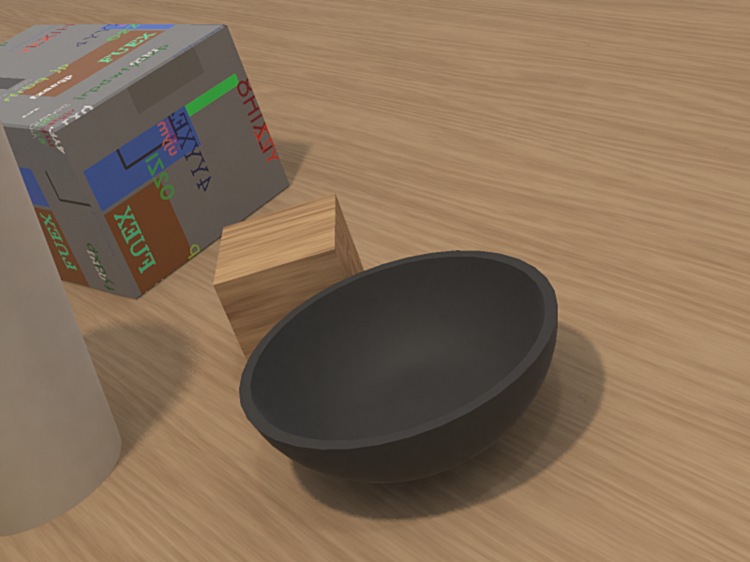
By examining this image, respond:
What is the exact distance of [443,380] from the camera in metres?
0.335

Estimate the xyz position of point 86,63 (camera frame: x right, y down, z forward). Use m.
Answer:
(-0.104, -0.079, 0.466)

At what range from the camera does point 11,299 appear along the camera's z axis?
31.8 cm

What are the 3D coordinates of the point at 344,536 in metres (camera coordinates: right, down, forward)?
(-0.007, 0.059, 0.301)

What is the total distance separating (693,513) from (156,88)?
24.5 cm

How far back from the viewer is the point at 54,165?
42.5 centimetres

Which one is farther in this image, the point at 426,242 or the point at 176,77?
the point at 176,77

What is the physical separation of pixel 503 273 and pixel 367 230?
0.108m

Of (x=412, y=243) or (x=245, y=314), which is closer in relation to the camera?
(x=245, y=314)

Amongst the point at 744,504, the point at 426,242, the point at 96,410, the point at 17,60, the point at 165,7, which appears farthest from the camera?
the point at 165,7

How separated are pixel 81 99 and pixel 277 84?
0.553ft

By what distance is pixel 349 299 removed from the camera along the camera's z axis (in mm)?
347

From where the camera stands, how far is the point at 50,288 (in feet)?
1.091

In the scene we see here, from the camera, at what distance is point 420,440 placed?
28.0cm

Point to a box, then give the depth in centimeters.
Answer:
[134, 145], 43.3 centimeters

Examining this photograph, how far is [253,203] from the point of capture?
47.2 centimetres

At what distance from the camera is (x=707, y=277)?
0.344 meters

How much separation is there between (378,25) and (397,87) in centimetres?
8.8
